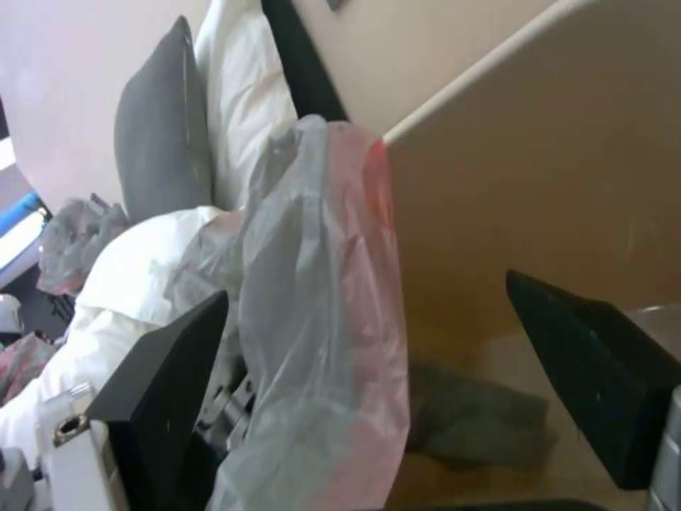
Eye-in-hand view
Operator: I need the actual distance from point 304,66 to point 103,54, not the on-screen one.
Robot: around 98.2 cm
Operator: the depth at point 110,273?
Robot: around 49.8 cm
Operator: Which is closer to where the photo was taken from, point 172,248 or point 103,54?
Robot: point 172,248
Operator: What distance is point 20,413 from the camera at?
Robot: around 42.7 cm
